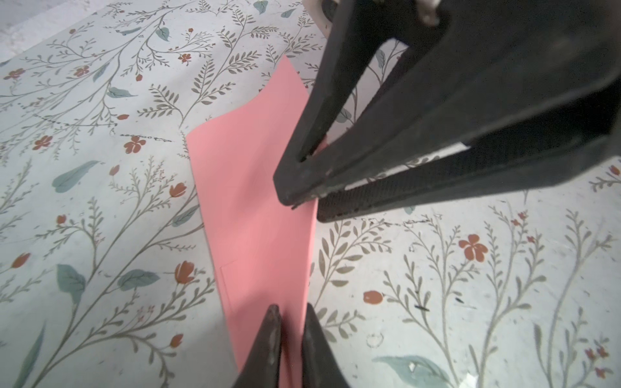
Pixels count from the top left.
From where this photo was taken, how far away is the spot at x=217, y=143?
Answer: approximately 16.2 cm
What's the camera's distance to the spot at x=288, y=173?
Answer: approximately 7.9 cm
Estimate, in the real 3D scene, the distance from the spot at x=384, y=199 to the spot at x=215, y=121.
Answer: approximately 14.6 cm
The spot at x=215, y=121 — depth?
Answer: approximately 17.4 cm
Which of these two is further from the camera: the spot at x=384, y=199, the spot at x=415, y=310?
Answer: the spot at x=415, y=310
